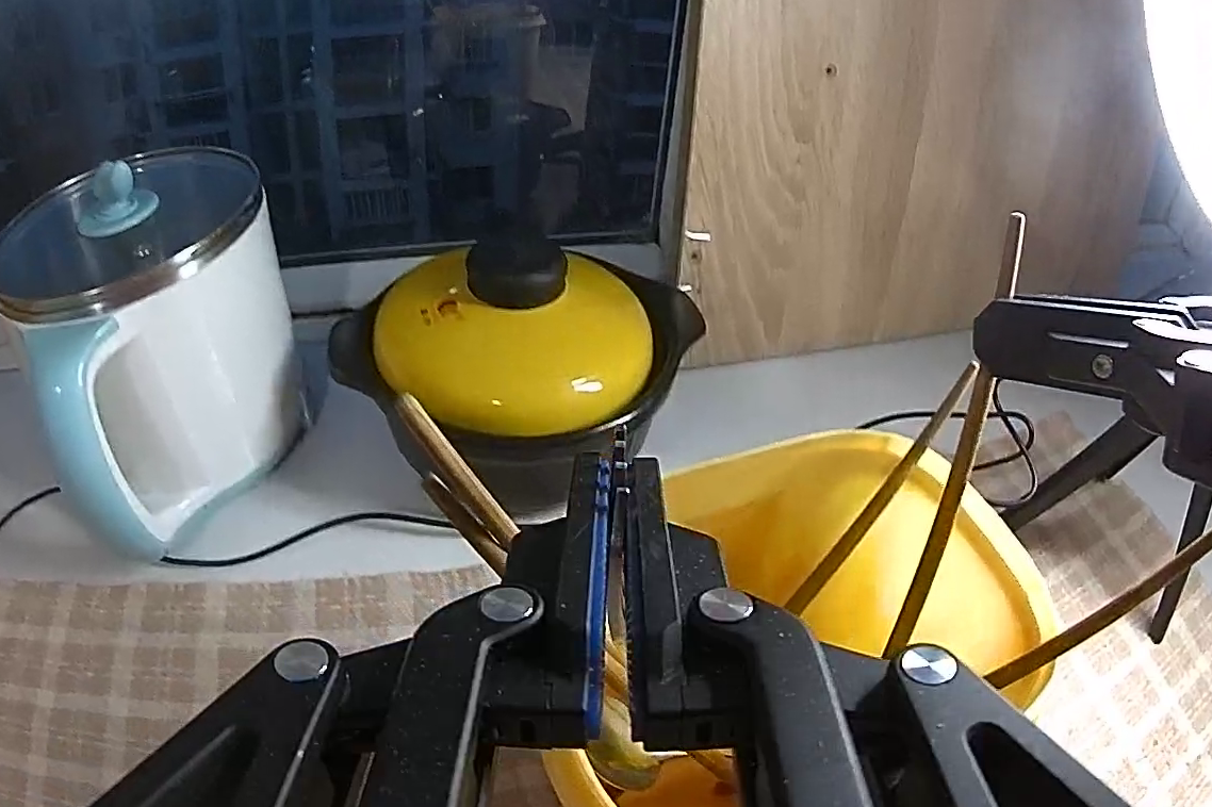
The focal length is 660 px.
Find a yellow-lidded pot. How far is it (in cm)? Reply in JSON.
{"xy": [516, 334], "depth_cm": 29.9}
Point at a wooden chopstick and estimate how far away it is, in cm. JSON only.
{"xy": [1031, 661], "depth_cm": 13.1}
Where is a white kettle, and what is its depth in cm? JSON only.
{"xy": [137, 282], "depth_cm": 22.5}
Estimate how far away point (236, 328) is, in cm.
27.9
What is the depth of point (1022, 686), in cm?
13.3
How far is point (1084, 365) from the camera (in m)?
0.109
